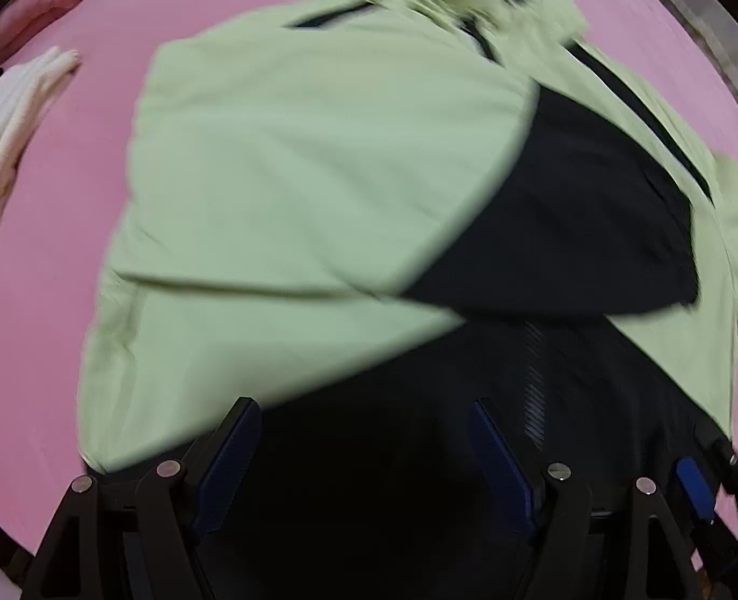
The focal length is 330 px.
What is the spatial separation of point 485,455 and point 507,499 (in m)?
0.02

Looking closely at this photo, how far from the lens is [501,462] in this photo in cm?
8.1

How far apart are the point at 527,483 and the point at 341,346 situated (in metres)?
0.12

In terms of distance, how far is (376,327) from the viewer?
169 mm

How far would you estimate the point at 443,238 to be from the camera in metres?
0.17

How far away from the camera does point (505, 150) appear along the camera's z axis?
0.618 ft

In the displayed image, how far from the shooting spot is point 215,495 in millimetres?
67

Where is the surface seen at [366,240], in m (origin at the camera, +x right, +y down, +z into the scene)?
(-0.001, -0.031, 0.172)

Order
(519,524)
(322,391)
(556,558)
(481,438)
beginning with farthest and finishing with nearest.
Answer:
(322,391), (481,438), (519,524), (556,558)

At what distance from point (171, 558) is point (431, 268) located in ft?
0.53

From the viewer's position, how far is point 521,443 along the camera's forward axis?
0.08 m

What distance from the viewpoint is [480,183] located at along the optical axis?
182 mm

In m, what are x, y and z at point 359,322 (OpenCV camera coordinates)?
(-0.005, 0.012, 0.170)

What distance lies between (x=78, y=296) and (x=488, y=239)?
0.30m

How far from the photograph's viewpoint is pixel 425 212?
176 millimetres

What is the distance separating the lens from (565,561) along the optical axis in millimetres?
40

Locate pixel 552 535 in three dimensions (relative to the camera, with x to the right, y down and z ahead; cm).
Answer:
(4.0, 4.9, 4.9)

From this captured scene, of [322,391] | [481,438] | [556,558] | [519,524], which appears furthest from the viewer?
[322,391]

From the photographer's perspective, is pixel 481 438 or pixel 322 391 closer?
pixel 481 438

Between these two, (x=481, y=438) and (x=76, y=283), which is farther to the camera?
(x=76, y=283)

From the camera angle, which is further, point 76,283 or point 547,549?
point 76,283

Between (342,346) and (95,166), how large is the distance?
283 mm

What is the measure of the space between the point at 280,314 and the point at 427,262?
82 mm
